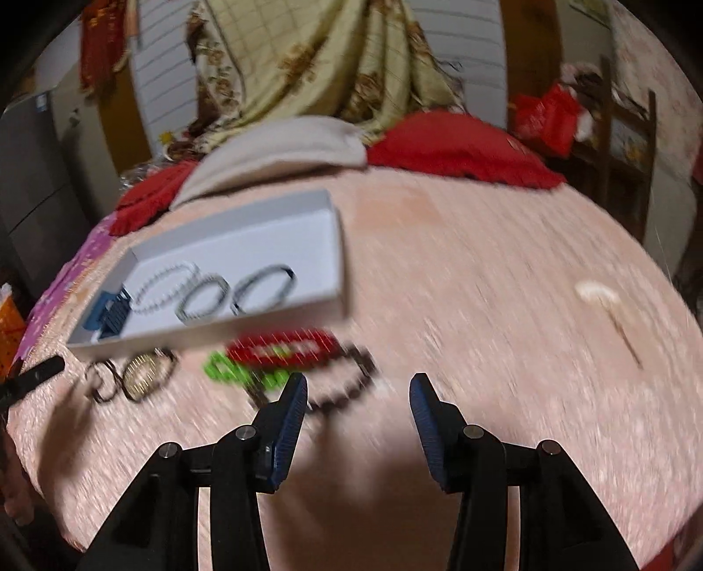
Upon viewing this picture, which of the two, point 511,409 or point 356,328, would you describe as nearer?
point 511,409

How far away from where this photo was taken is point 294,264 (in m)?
0.26

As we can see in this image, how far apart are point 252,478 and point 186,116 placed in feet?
4.93

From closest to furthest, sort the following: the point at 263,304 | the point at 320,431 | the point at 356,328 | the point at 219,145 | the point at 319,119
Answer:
the point at 320,431
the point at 356,328
the point at 263,304
the point at 319,119
the point at 219,145

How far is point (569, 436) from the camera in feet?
0.36

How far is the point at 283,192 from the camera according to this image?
42.0 cm

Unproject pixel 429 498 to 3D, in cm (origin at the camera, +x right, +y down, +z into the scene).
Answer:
(3.7, 9.3, 10.8)

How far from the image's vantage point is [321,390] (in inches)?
6.40

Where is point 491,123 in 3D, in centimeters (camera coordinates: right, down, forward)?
(62.7, -85.7, 89.6)

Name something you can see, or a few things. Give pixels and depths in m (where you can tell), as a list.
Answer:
- dark bead bracelet (347,382)
- green bracelet (233,374)
- box (286,211): 0.331 m
- wooden chair (624,145)

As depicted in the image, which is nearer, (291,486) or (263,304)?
(291,486)

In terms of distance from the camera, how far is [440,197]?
0.34 m

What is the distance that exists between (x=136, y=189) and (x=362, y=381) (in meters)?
0.77

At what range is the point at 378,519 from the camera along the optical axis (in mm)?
104

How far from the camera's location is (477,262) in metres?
0.23

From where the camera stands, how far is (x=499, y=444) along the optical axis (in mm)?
66

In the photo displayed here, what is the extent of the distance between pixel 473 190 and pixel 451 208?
0.09 metres

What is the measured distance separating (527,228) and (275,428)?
0.33 meters
